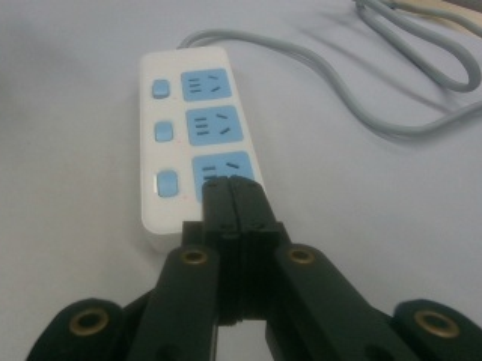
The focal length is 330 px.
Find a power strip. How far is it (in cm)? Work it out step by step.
Pixel: (196, 146)
Endpoints: (140, 150), (252, 146)
Apparent size = √((252 − 140)² + (150 − 146)²) = 112 px
Actual size ≈ 7.0 cm
Distance from the camera = focal length × actual size / apparent size = 330 × 7.0 / 112 = 20.6 cm
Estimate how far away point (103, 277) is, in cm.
19.0
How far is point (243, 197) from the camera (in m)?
0.10
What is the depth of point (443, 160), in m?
0.23
